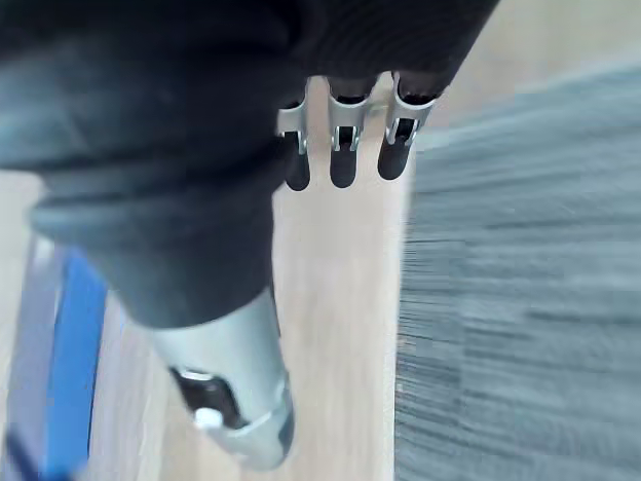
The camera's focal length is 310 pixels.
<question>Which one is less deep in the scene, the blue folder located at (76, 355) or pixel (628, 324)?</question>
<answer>blue folder located at (76, 355)</answer>
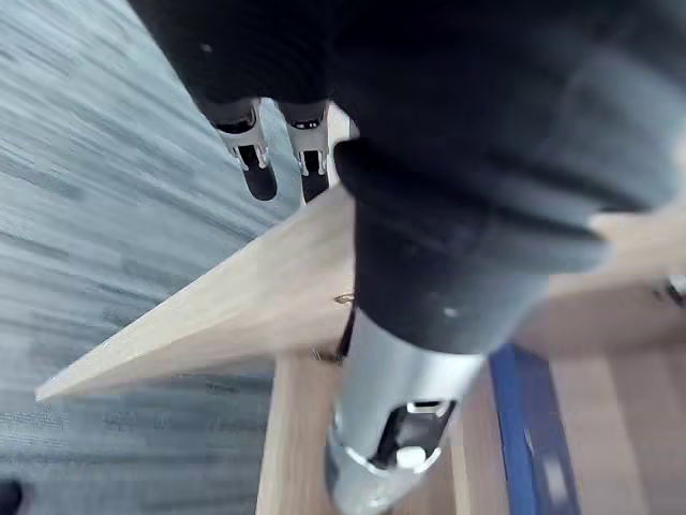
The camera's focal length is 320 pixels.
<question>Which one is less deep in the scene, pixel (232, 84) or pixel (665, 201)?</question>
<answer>pixel (665, 201)</answer>
